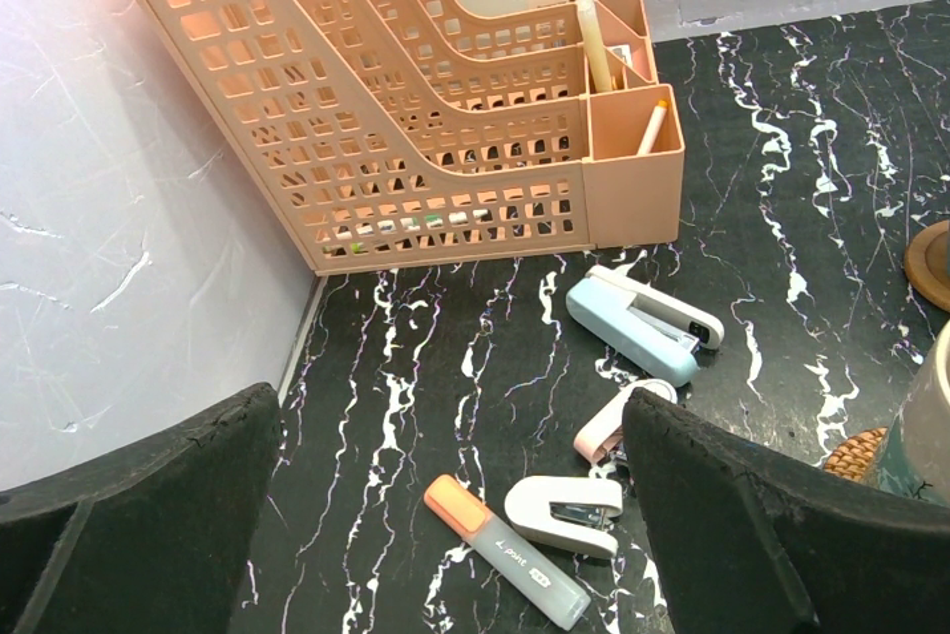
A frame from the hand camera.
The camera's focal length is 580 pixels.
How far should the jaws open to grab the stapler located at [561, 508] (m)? 0.039 metres.
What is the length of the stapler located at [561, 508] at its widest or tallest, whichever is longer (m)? 0.058 metres.
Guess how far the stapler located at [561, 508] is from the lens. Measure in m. 0.333 metres.
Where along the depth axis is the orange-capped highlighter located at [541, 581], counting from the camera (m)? 0.318 metres.
